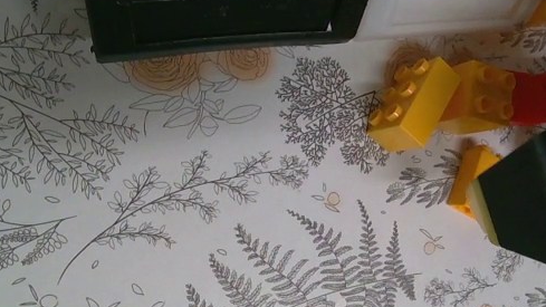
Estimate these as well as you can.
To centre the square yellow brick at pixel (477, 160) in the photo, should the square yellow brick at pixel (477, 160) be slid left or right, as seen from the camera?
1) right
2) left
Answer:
2)
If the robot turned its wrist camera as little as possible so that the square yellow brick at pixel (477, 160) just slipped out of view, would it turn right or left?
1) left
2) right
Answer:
1)
